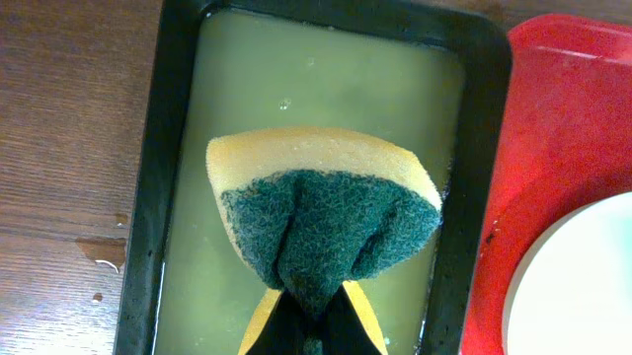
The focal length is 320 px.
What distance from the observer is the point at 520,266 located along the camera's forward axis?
0.219 m

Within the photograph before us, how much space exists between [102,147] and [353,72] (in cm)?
16.8

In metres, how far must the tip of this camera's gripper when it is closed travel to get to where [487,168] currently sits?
0.135

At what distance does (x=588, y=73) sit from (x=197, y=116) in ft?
0.867

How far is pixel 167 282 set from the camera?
206 mm

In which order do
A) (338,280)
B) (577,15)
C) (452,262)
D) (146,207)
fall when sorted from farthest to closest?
(577,15) → (452,262) → (146,207) → (338,280)

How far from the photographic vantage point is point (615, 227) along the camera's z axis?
0.220 meters

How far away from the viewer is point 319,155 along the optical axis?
0.219 feet

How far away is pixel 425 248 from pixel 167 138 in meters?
0.176

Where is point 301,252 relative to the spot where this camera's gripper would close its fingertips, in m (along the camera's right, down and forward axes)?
(-0.003, -0.017, -0.022)

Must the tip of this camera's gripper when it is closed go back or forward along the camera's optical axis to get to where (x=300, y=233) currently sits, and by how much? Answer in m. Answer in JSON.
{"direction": "back", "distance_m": 0.024}

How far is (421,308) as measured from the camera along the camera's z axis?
8.51 inches

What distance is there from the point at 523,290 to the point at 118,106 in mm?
296

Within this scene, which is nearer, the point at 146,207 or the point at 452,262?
the point at 146,207

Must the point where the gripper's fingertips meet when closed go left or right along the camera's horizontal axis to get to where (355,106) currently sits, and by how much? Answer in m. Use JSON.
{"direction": "right", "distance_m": 0.026}

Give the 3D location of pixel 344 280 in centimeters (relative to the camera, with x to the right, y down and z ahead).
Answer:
(0.7, 2.5, 7.9)

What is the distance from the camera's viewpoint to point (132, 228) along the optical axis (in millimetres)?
165

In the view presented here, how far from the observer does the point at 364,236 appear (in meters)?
0.074

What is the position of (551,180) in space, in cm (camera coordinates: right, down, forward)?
(16.2, 0.2, 22.0)

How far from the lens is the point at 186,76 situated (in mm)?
192

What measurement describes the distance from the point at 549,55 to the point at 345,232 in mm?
230

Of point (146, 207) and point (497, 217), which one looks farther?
point (497, 217)

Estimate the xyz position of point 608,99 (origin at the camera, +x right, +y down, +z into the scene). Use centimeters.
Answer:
(20.2, -5.5, 22.0)

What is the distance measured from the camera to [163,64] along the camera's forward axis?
169mm

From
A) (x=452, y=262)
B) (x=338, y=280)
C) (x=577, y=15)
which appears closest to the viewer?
(x=338, y=280)

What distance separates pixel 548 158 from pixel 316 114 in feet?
0.534

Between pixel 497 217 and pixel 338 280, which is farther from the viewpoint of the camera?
pixel 497 217
